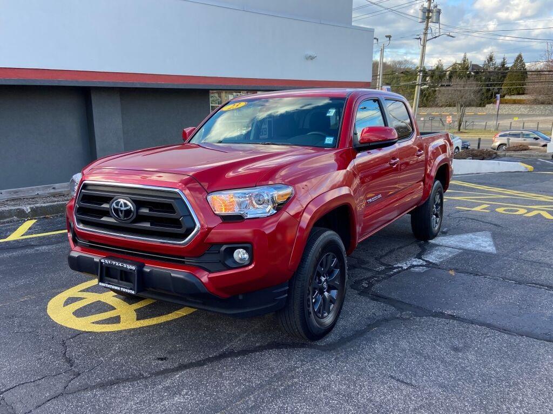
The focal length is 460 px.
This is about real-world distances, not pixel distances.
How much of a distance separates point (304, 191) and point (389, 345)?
138 cm

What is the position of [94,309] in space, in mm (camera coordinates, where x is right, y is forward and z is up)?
(-1660, 4184, -940)

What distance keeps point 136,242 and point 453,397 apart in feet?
7.48

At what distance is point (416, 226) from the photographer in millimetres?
6352

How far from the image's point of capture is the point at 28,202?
923 centimetres

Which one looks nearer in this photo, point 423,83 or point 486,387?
point 486,387

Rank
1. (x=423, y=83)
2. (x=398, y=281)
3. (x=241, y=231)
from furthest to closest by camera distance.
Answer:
(x=423, y=83) → (x=398, y=281) → (x=241, y=231)

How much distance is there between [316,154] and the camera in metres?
3.65

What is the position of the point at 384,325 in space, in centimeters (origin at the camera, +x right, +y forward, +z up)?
(91, 386, -100)

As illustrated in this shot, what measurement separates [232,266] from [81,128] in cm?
1054

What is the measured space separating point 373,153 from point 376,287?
54.7 inches

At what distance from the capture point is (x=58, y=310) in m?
4.18

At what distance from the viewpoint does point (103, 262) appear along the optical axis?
322 cm

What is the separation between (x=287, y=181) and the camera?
3.16 m

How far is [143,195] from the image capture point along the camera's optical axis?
3.07 metres

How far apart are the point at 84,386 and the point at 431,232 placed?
4.87m

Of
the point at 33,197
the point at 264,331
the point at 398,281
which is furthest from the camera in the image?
the point at 33,197

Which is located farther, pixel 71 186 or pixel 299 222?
pixel 71 186

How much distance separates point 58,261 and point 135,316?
2184 millimetres

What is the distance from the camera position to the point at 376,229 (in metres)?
4.81

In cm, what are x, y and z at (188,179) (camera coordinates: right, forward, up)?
(-57, 298, 18)

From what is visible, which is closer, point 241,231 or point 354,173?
point 241,231

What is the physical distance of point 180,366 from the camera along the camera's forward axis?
10.6 ft
